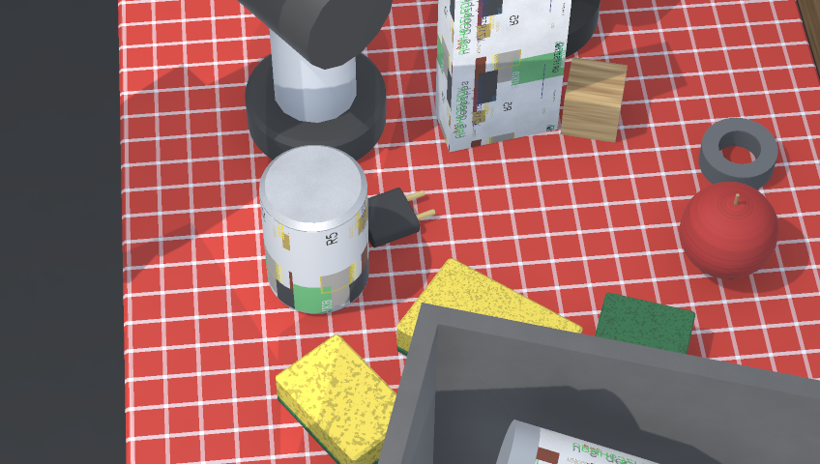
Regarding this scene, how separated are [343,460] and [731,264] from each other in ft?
1.015

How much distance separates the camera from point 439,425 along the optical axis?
3.927 feet

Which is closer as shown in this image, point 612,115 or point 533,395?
point 533,395

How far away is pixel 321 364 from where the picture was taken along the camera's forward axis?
1.305 meters

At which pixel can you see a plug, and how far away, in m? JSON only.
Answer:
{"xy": [393, 217], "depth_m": 1.398}

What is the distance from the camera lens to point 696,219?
1.350m

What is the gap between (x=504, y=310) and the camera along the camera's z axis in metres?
1.331

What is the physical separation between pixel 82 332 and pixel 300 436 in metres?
0.937

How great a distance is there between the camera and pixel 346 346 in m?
1.314

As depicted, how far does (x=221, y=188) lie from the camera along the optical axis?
4.694 feet

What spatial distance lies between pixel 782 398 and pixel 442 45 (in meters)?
0.428

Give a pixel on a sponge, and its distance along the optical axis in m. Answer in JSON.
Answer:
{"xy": [338, 401], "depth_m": 1.288}

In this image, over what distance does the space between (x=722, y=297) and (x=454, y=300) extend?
19.9cm

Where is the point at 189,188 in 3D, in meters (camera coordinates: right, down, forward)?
(-0.166, -0.033, 1.431)

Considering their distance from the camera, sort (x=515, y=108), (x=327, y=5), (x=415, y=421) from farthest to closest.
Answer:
(x=515, y=108) → (x=327, y=5) → (x=415, y=421)

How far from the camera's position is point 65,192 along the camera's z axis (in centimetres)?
231.0

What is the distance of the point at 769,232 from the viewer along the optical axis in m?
1.346

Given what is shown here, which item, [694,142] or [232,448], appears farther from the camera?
[694,142]

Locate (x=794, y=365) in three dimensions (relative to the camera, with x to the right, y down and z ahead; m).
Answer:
(0.272, 0.095, 1.344)
